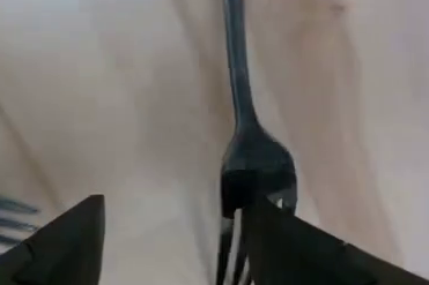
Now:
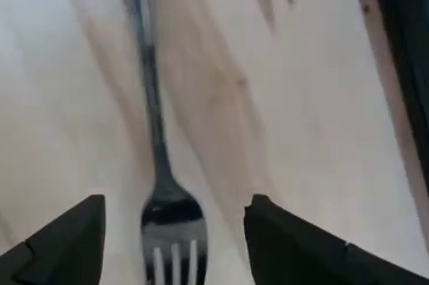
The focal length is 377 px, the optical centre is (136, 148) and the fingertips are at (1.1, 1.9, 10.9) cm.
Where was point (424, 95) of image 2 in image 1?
out of view
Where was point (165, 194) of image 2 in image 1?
[248, 145]
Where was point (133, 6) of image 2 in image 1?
out of view
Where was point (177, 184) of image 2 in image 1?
[262, 130]
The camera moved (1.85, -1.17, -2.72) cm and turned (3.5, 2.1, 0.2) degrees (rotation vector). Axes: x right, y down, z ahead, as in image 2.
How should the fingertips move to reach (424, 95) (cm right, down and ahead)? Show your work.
Same point in image 1: out of view, so can't triangulate
Estimated depth: about 15.7 cm
Right of the camera: about 12.2 cm
Down from the camera: about -2.2 cm
From the fingertips = (right, down, depth) - fingertips = (12.2, -2.2, 15.7) - (1.1, 1.9, 10.9) = (11.1, -4.1, 4.8) cm
If I closed now, would that point be between the fingertips? no
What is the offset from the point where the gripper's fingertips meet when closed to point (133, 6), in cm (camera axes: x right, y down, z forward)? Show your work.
Same point in image 1: out of view, so can't triangulate
Estimated depth: about 13.9 cm
Right of the camera = (x - centre x) * depth / focal length = (133 - 136) * 13.9 / 377 = -0.1 cm
Down from the camera = (y - centre y) * depth / focal length = (6 - 148) * 13.9 / 377 = -5.2 cm
From the fingertips = (right, down, depth) - fingertips = (-0.1, -5.2, 13.9) - (1.1, 1.9, 10.9) = (-1.2, -7.1, 3.0) cm
If I closed now, would that point be between the fingertips? no
